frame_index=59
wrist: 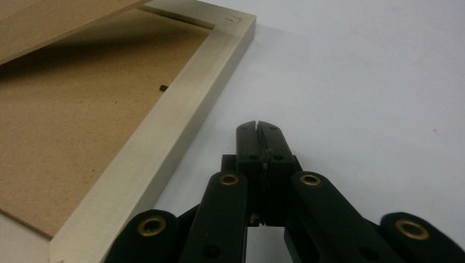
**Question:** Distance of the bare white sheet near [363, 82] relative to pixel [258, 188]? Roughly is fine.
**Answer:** 14 cm.

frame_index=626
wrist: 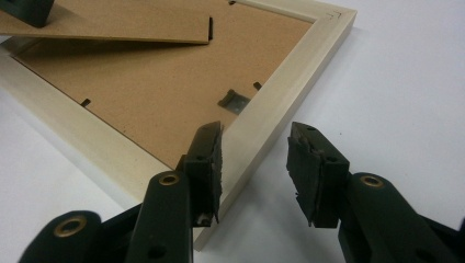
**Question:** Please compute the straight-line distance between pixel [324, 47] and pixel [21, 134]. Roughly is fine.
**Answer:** 23 cm.

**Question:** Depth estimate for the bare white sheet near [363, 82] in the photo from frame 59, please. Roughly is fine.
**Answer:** 17 cm.

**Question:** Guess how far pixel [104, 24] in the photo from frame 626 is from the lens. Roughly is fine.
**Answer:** 17 cm.

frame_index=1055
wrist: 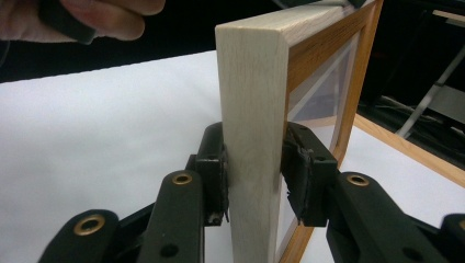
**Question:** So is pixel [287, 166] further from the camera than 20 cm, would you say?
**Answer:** No.

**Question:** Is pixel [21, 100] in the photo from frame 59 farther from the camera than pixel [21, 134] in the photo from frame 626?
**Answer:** No.

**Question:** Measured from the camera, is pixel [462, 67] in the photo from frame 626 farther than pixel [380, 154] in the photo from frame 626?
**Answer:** Yes.

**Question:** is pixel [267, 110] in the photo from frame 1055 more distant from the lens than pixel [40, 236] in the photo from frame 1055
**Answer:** No.

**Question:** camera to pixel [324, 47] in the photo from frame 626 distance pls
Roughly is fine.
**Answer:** 17 cm.

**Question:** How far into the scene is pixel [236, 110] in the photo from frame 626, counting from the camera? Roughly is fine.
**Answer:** 14 cm.

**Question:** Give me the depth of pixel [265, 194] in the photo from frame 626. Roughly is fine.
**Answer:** 13 cm.

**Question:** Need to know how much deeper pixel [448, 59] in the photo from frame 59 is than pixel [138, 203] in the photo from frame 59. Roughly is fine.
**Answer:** 8 cm.

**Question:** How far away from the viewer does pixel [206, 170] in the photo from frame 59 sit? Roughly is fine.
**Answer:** 13 cm.

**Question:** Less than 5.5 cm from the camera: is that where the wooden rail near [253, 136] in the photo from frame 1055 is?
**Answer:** No.

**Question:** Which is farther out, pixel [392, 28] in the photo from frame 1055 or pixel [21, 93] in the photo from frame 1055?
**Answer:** Pixel [392, 28] in the photo from frame 1055.

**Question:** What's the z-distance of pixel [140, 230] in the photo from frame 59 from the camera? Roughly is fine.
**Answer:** 6 cm.

